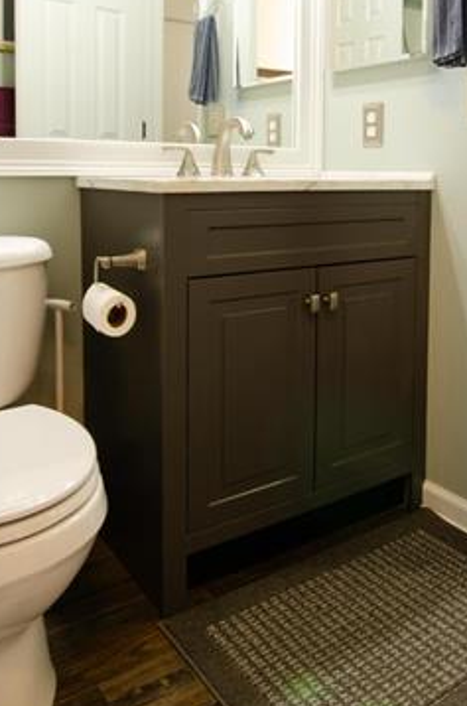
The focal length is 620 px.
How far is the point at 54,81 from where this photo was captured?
1.48 meters

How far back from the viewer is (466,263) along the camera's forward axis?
159cm

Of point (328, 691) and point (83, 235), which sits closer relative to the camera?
point (328, 691)

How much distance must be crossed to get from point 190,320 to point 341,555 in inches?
29.0

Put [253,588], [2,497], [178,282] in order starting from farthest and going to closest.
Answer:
[253,588] > [178,282] > [2,497]

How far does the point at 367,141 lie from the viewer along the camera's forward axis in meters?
1.77

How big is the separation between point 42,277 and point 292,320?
564 mm

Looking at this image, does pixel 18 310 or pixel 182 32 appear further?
pixel 182 32

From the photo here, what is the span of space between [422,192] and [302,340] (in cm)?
55

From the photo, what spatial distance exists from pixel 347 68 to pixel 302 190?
2.26ft

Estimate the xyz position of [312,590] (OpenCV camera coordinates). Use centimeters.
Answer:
(18, 49, 153)

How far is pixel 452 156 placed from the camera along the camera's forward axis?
1.54m

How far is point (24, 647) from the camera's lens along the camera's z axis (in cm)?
118

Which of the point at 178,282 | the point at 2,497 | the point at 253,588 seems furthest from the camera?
the point at 253,588

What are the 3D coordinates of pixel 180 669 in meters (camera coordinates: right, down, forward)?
(-0.10, 0.55, 1.34)

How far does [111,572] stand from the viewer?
5.28 feet

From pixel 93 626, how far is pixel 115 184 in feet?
2.98

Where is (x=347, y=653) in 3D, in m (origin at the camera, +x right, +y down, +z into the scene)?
(0.22, 0.54, 1.36)

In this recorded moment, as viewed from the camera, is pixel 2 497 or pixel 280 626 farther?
pixel 280 626

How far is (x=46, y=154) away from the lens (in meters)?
1.50

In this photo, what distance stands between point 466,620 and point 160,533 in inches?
25.8

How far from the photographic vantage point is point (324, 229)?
1428 mm

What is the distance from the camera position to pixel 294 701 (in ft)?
4.15
